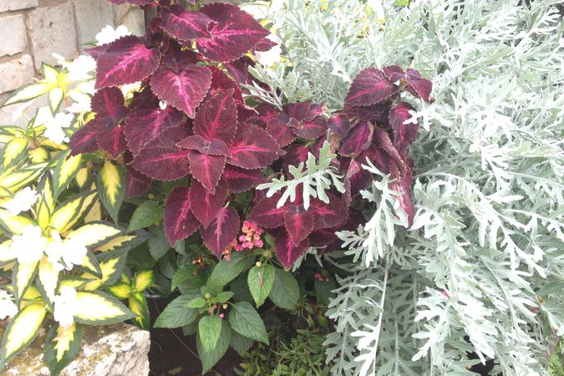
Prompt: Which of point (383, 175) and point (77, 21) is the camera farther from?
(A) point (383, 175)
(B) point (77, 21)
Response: B

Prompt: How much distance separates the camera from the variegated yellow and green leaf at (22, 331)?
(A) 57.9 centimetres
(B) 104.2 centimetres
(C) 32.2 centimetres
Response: B

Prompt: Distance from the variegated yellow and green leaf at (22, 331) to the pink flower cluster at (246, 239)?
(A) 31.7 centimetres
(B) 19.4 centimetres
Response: A

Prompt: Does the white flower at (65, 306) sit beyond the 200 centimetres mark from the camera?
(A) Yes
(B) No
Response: B

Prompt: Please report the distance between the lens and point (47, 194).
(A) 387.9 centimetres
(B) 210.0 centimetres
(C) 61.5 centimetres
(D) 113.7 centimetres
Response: D

